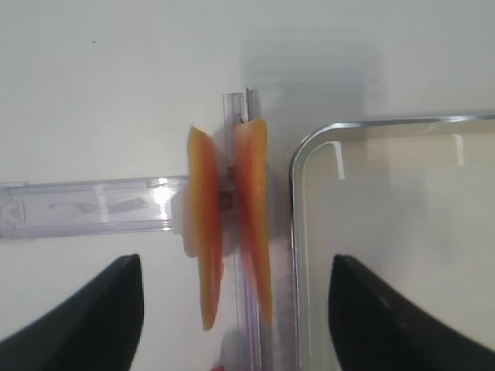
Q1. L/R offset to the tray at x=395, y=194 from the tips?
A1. 103 mm to the right

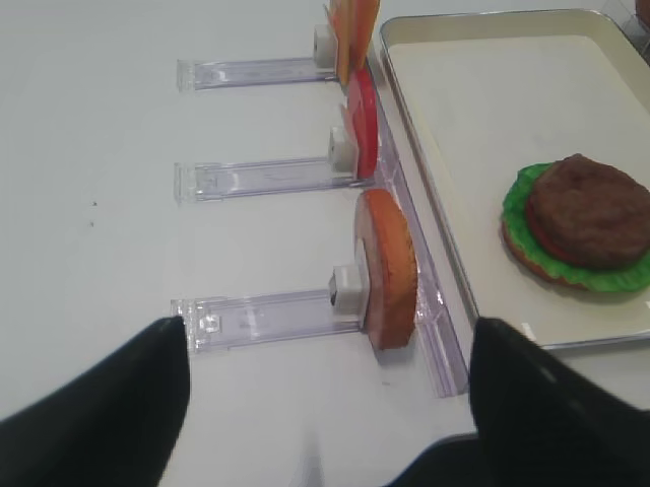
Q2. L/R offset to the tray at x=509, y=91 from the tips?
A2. 180 mm to the right

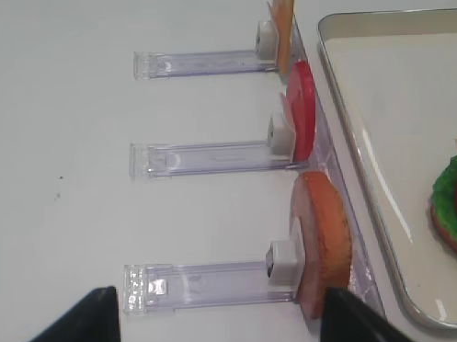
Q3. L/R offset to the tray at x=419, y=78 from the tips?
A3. 214 mm to the right

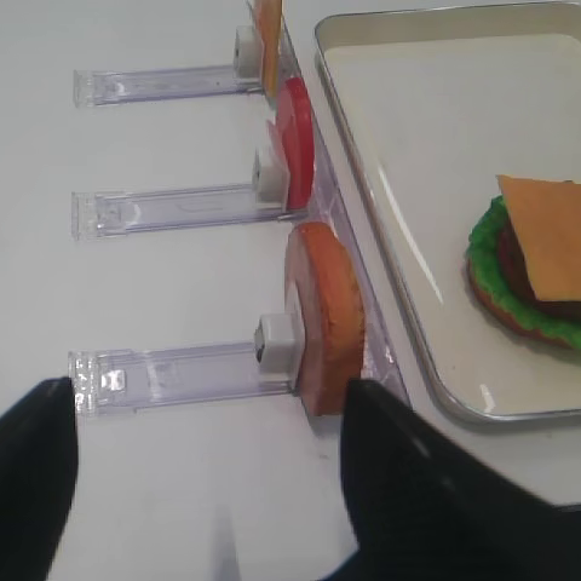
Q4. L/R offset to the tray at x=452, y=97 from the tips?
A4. 201 mm to the right

